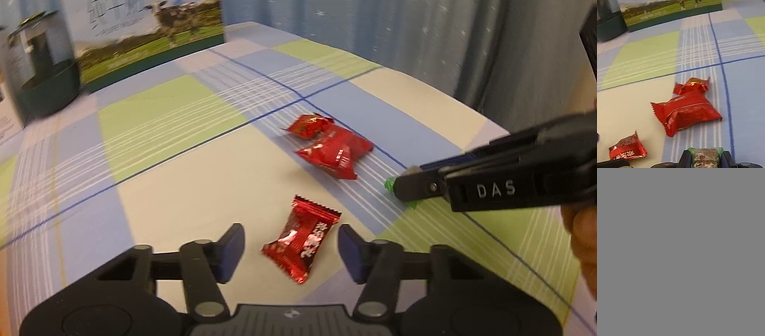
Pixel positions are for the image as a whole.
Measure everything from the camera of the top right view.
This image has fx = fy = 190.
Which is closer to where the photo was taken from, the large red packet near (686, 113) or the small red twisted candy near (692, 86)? The large red packet
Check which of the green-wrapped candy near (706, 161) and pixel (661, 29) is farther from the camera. Pixel (661, 29)
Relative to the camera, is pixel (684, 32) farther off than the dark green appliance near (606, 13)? No
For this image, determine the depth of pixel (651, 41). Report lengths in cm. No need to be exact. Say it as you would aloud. Forty-three centimetres
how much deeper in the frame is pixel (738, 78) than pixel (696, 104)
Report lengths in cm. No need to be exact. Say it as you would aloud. Five centimetres
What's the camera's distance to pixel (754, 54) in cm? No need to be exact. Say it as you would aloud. Twenty-eight centimetres
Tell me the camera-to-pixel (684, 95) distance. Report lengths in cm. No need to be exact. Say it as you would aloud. Twenty-one centimetres
